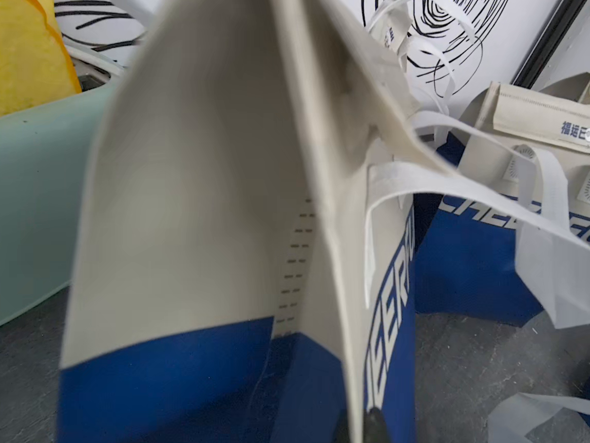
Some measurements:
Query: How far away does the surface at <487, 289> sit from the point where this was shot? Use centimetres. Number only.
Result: 35.4
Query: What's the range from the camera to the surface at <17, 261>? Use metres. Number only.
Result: 0.327
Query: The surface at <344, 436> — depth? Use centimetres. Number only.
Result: 7.8
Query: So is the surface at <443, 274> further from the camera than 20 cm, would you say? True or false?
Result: True
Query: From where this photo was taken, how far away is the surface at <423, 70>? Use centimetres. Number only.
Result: 59.7
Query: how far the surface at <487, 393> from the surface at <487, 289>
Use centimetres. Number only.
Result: 11.4
